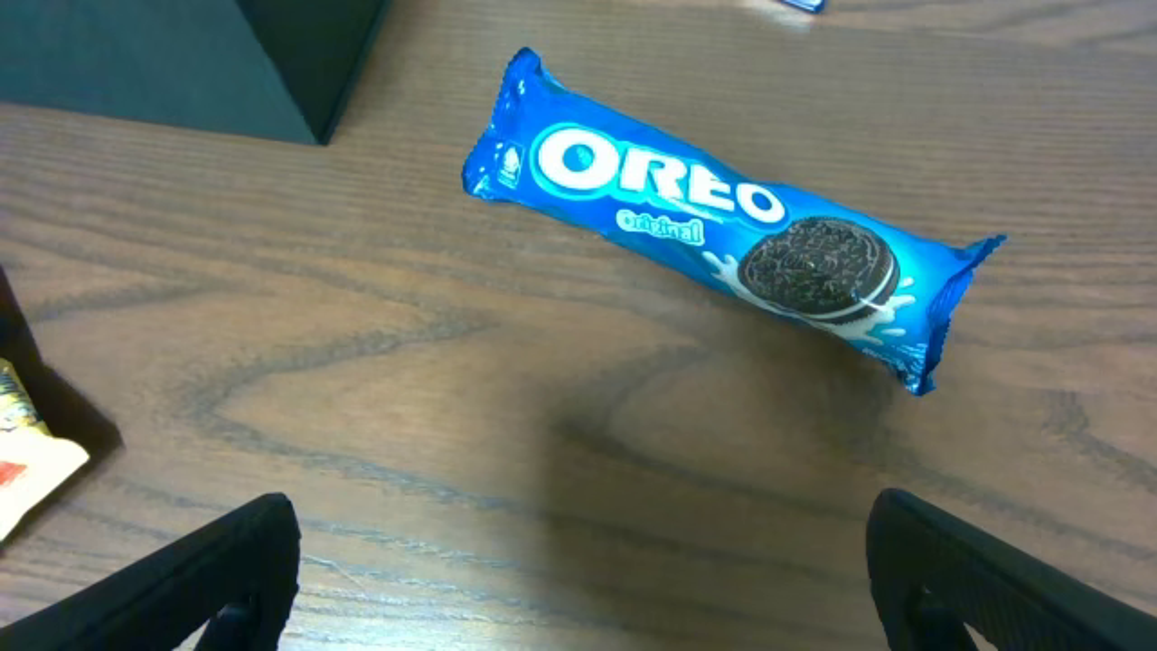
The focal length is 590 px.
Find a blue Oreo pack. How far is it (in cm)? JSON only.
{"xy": [789, 252], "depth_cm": 18.8}
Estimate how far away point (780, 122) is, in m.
0.26
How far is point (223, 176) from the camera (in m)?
0.25
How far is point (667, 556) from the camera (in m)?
0.19
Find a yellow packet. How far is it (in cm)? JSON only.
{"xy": [42, 458], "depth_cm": 18.6}
